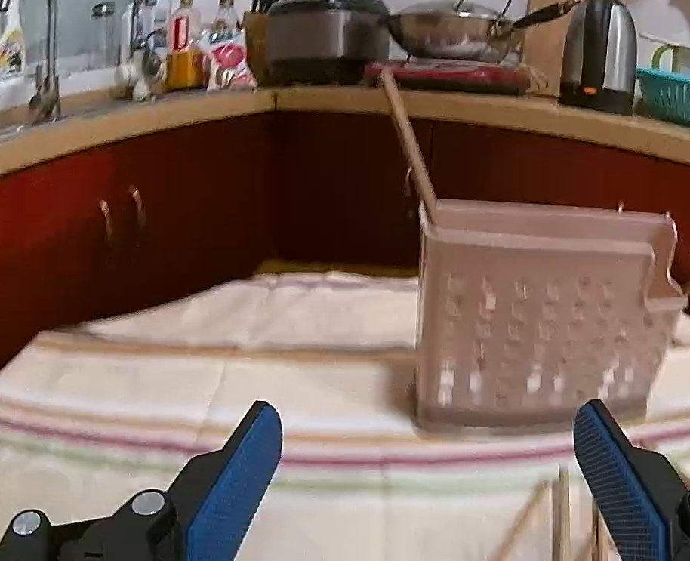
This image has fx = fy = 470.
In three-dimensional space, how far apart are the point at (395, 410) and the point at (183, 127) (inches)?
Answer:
24.8
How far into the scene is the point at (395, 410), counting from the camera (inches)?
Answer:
12.8
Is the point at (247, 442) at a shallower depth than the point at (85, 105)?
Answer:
yes
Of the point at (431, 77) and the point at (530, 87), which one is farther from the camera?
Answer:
point at (530, 87)
